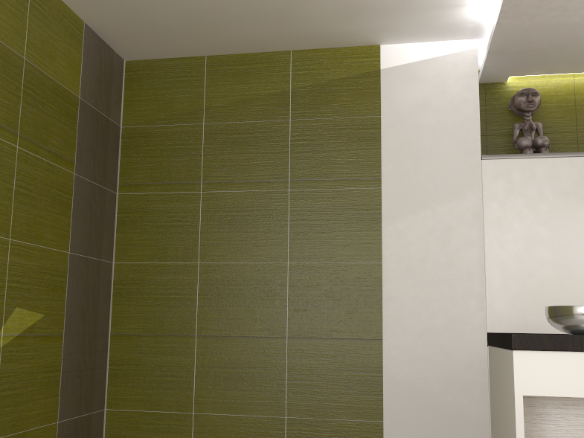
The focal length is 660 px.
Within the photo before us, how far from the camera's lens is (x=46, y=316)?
3122 mm

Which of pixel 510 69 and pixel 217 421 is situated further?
pixel 510 69

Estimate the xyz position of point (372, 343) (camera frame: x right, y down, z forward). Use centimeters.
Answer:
(43, 67, 354)

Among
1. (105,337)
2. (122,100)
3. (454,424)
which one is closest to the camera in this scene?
(454,424)

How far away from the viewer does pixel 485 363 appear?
11.3 feet

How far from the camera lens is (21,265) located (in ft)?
9.58

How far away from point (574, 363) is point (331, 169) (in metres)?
1.90

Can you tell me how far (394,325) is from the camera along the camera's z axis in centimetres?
354

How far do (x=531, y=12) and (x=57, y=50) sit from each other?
2330 millimetres

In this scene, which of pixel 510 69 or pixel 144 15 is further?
pixel 510 69

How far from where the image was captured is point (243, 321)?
3.68m

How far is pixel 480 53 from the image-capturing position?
12.8 ft

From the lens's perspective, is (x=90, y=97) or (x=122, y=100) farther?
(x=122, y=100)

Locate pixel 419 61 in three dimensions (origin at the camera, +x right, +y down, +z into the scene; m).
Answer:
(0.72, -0.89, 3.76)

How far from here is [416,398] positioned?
3.46m

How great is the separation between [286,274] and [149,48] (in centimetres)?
156

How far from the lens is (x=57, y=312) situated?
10.6ft

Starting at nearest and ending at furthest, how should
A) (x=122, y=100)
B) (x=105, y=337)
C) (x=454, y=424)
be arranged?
(x=454, y=424), (x=105, y=337), (x=122, y=100)

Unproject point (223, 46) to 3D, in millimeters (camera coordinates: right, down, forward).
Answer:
(-400, -1007, 3846)

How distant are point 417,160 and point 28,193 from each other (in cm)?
203

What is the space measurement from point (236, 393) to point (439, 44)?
7.40ft

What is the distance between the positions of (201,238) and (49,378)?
1130mm

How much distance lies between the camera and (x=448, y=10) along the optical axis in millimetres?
3396
